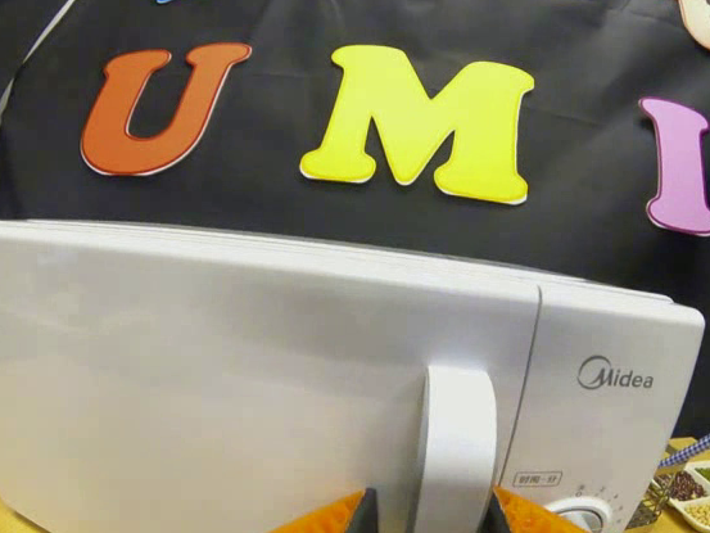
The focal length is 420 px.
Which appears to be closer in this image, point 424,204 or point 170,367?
point 170,367

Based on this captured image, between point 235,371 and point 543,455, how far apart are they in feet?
0.375

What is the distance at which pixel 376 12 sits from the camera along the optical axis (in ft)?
1.947

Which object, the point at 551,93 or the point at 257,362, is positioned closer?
the point at 257,362

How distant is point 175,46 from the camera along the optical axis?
60.6 cm

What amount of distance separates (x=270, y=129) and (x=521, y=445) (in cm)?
60.0

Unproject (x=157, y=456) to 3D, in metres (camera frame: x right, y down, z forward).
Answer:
(-0.086, 0.082, 0.137)

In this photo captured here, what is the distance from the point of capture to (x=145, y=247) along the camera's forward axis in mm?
137

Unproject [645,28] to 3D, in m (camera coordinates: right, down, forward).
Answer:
(0.527, -0.579, 0.537)

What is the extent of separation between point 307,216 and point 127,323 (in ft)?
1.515

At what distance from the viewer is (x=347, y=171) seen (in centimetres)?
58.9

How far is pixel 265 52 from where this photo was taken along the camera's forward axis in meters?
0.601

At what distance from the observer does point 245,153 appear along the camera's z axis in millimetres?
597

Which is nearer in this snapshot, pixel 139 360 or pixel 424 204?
pixel 139 360

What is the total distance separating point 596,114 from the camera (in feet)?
1.818

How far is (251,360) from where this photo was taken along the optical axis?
0.134 m

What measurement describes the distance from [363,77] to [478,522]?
653 mm

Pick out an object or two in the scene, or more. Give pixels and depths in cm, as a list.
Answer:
- white microwave (204, 407): 13.5 cm
- striped stick (699, 446): 18.7 cm
